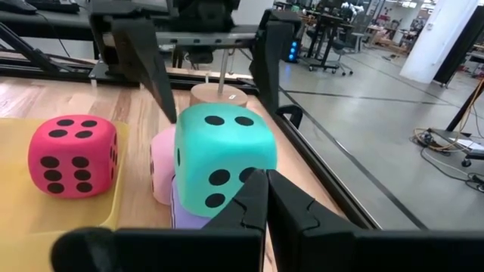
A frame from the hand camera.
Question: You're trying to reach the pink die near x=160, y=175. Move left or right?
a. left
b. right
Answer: a.

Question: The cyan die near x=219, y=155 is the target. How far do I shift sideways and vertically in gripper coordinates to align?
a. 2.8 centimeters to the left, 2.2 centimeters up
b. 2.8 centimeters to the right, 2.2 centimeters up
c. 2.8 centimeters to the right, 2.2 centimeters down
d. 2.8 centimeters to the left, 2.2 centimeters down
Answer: d.

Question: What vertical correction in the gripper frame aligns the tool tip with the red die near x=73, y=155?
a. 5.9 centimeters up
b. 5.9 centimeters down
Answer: b.

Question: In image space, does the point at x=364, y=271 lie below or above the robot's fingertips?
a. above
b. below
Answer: b.

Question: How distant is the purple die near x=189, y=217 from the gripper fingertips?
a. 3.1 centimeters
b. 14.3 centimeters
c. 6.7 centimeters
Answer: b.

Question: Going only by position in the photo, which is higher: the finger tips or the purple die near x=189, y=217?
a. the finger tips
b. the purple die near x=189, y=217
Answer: a.

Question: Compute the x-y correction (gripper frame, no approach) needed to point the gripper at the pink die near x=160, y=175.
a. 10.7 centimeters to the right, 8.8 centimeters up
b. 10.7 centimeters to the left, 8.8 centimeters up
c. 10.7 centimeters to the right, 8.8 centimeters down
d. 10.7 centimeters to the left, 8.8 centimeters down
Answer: d.

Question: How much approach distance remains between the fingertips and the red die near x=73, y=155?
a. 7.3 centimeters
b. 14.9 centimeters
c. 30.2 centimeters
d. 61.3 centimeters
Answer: b.

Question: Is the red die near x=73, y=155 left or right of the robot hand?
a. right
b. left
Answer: b.

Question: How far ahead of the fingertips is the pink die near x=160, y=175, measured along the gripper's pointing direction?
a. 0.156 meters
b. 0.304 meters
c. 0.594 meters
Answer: a.

